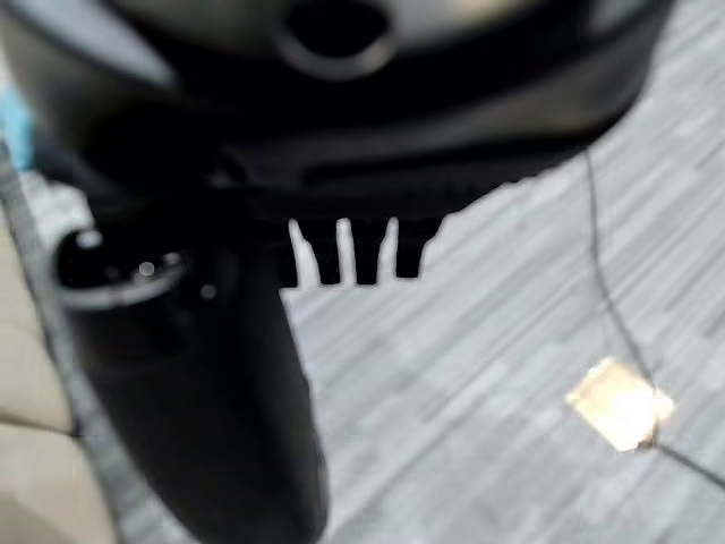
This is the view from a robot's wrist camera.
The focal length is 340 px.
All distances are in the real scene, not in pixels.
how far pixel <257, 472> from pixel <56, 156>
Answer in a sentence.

Going straight from pixel <257, 472> to pixel <56, 156> covers 7.0 centimetres.

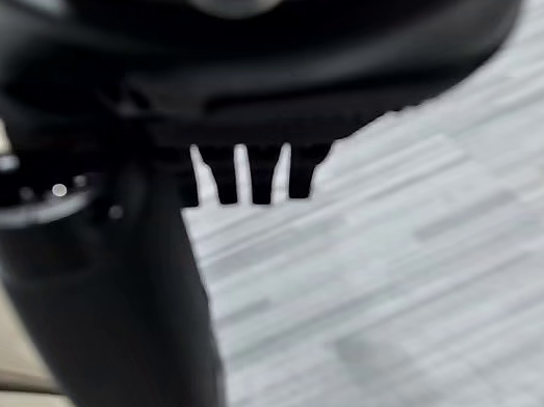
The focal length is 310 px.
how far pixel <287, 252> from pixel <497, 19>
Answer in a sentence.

Going straight from pixel <287, 252> to pixel <497, 19> covers 66.0 centimetres.

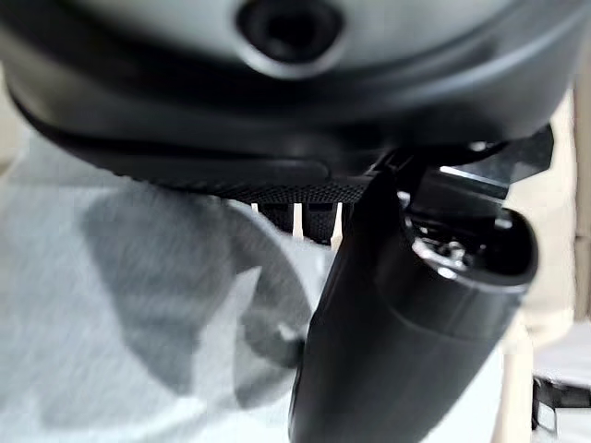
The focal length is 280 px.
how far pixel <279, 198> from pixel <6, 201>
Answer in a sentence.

Going straight from pixel <279, 198> to pixel <6, 201> covers 8.5 centimetres.

